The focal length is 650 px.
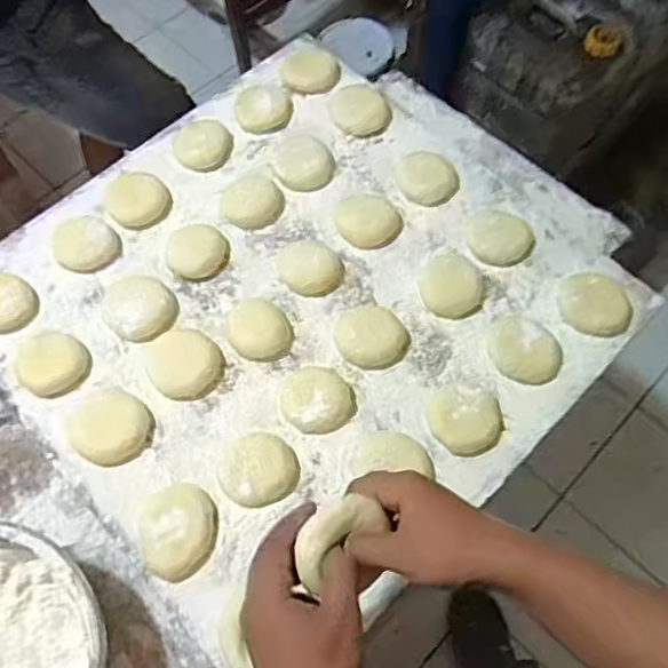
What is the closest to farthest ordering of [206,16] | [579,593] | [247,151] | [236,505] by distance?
1. [579,593]
2. [236,505]
3. [247,151]
4. [206,16]

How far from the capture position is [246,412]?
66.1cm

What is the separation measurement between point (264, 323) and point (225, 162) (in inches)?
9.37

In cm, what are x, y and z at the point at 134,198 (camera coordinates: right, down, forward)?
(-23.6, -16.1, 77.3)

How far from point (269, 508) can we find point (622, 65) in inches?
46.67

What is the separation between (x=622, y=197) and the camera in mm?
1624

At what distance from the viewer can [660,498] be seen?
153.9 cm

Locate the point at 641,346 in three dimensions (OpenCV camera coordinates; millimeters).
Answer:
(854, 33, 1815)

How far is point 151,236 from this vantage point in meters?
0.754

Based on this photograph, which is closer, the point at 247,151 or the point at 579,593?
the point at 579,593

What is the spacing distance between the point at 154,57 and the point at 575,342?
7.016 feet

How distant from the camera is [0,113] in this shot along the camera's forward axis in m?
1.834

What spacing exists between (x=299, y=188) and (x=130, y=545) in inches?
17.00

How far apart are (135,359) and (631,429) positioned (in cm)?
131.6

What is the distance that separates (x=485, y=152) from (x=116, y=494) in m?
0.612

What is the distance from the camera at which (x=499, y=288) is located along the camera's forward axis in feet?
2.369

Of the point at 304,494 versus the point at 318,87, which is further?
the point at 318,87

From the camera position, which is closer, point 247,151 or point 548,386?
point 548,386

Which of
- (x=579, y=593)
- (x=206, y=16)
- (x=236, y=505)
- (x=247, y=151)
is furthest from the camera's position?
(x=206, y=16)

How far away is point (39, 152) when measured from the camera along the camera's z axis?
6.185 feet

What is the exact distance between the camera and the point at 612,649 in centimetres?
40.2

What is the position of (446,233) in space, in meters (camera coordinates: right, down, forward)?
(0.130, -0.116, 0.754)

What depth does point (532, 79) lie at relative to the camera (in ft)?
4.189
